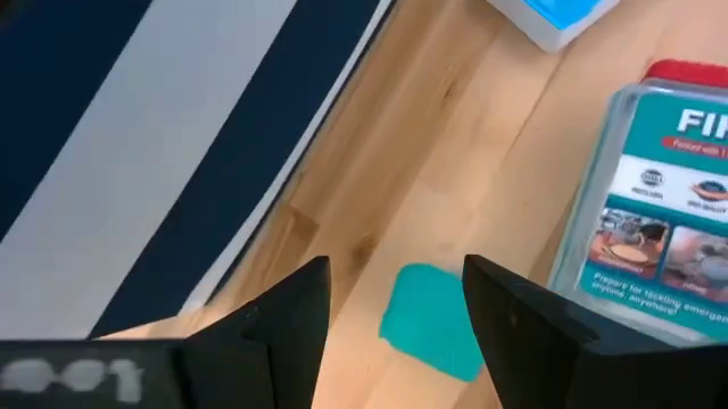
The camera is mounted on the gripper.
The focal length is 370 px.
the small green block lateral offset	Right by 2.2 cm
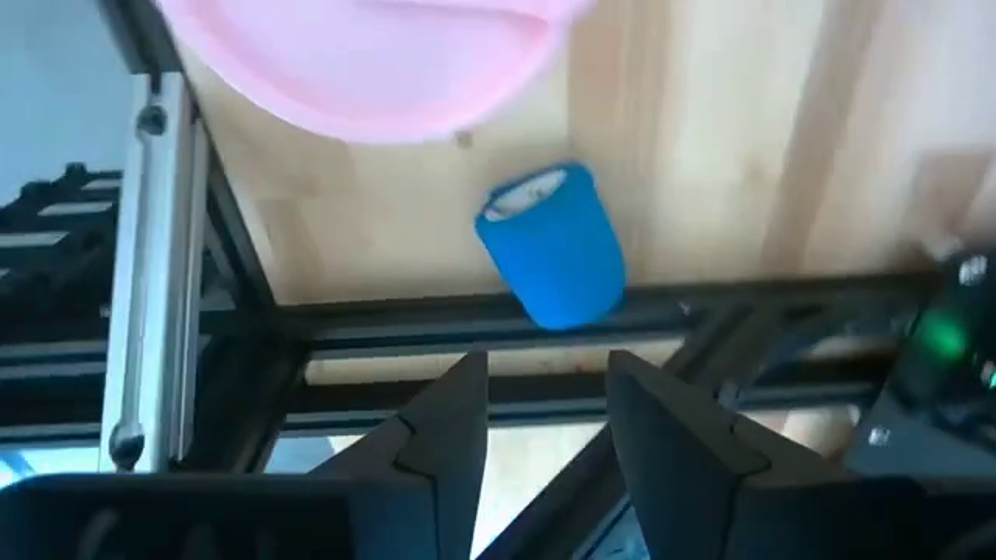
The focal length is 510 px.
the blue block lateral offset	Right by 1.0 cm
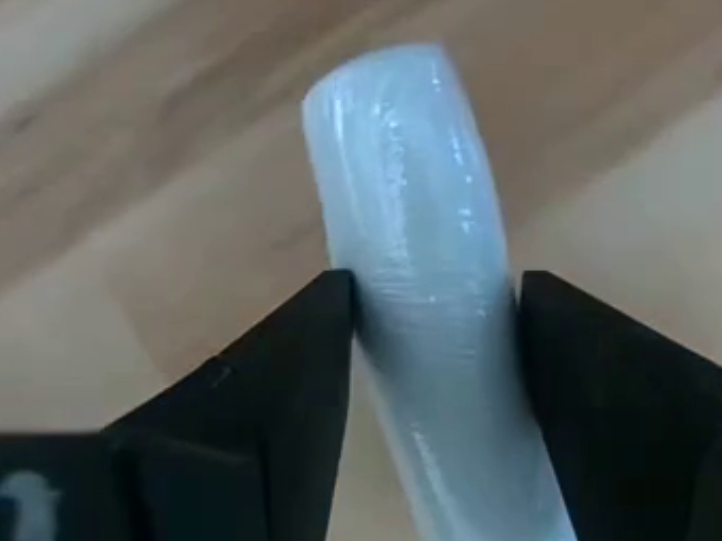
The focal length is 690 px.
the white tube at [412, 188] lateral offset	Left by 0.5 cm
